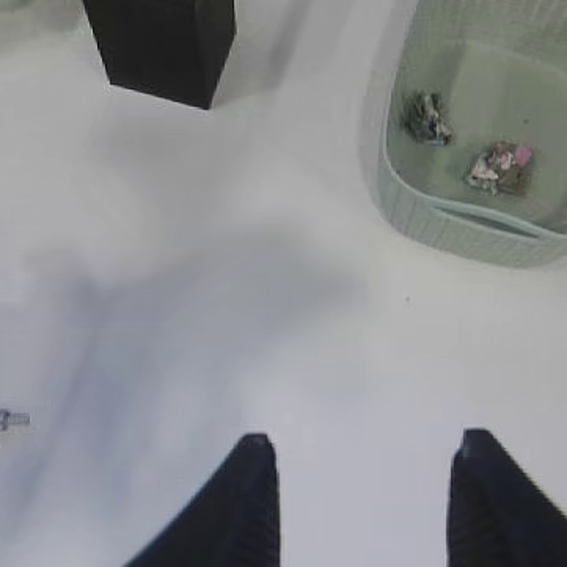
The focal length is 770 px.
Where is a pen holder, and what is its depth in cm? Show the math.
Location: (165, 46)
Opposite edges: (91, 27), (234, 27)
Apparent span = 234 - 91 = 143 px
Actual span ≈ 9.7 cm
Distance from the camera = focal length · actual span / apparent span = 770 · 9.7 / 143 = 52.2 cm
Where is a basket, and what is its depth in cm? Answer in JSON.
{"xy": [534, 54], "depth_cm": 58.3}
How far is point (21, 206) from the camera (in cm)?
50.6
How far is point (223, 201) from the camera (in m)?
0.523
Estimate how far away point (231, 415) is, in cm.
47.5
